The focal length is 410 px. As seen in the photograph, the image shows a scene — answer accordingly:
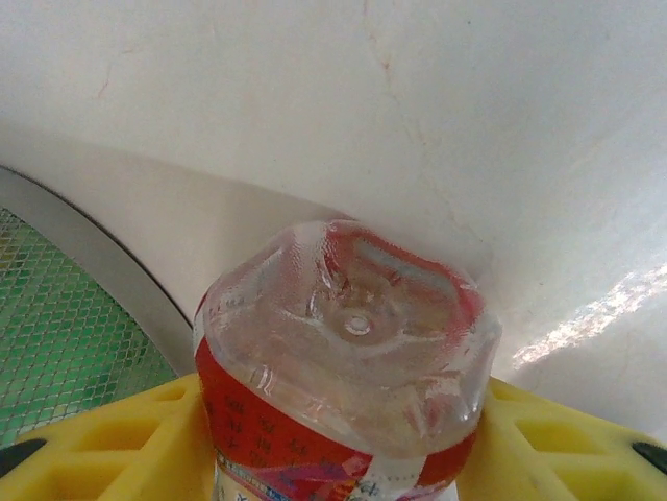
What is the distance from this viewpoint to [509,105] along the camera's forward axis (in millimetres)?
83

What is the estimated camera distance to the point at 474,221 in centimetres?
9.8

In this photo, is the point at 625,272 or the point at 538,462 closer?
the point at 538,462

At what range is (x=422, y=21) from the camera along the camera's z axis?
0.081 metres

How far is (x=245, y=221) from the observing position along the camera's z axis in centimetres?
12.6

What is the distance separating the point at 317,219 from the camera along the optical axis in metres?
0.115

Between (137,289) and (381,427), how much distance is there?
11.9cm

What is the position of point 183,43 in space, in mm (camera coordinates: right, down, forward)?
(-38, -53, 104)

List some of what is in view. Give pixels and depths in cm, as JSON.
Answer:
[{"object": "red-labelled bottle", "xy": [345, 355], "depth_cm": 6.9}]

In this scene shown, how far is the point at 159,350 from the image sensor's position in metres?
0.149

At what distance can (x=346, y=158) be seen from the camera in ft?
0.335

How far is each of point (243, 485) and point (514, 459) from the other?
1.93 inches

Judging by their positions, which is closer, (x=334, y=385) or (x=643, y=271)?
(x=334, y=385)

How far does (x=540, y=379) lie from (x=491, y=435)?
0.167 feet

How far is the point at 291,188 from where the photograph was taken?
113 mm

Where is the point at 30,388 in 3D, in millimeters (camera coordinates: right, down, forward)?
(-86, 39, 116)

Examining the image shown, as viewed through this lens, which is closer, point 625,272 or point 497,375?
point 625,272

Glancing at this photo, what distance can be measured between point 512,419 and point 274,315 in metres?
0.046
